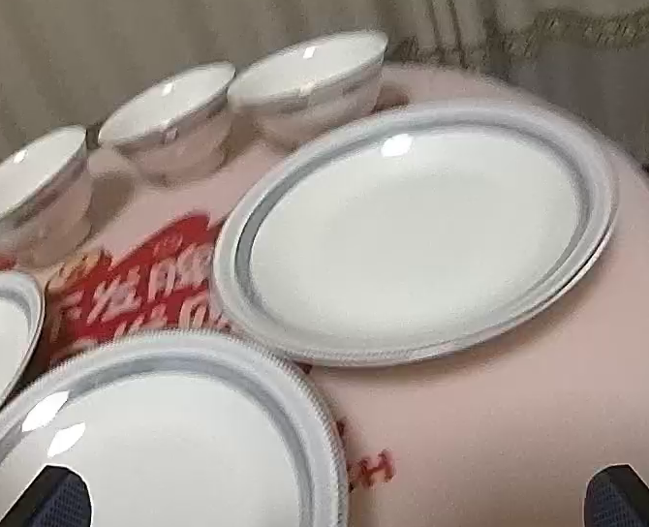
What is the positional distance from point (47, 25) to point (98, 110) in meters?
0.266

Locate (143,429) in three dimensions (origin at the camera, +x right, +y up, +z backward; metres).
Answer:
(-0.077, -0.070, -0.239)

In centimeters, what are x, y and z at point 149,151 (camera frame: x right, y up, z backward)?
(-12.3, 8.0, -40.6)

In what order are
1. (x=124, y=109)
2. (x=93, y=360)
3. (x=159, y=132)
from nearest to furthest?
(x=93, y=360), (x=159, y=132), (x=124, y=109)

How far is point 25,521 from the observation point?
82 millimetres

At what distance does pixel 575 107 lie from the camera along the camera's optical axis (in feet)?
4.004

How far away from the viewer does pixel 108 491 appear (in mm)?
224

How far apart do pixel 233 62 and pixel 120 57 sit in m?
0.285

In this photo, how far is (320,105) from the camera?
36.0 centimetres

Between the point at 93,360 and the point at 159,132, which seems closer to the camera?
the point at 93,360

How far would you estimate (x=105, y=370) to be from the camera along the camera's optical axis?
256 mm

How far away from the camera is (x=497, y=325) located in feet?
0.695

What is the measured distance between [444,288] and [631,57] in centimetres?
114.8

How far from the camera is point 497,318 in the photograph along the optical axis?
21.7 centimetres

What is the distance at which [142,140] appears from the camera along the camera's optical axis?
1.297 feet

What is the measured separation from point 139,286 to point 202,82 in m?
0.188

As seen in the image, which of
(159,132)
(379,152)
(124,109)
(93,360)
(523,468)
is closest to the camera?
(523,468)

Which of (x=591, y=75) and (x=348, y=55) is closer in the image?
(x=348, y=55)

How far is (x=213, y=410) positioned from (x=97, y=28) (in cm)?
130.7

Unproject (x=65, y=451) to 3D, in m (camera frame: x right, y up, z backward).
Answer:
(-0.117, -0.083, -0.241)

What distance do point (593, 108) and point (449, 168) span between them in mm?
1078

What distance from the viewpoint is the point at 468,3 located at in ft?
3.554

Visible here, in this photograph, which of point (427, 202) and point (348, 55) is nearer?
point (427, 202)
